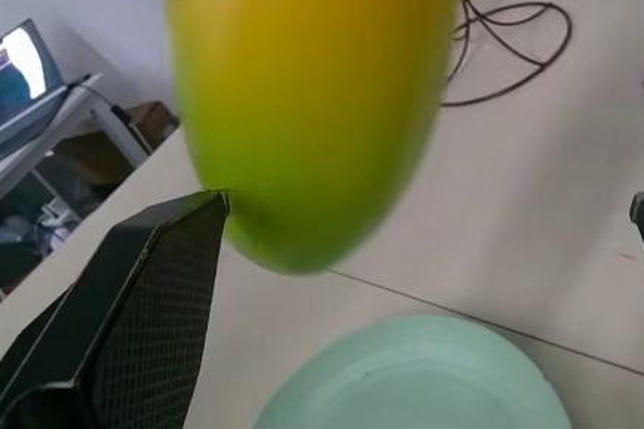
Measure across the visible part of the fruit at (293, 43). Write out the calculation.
Physical span: about 4.3 cm
Edges: (171, 43), (448, 43)
Apparent span = 448 - 171 = 277 px
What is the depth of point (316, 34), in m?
0.077
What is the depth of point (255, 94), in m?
0.083
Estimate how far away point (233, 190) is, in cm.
9.8
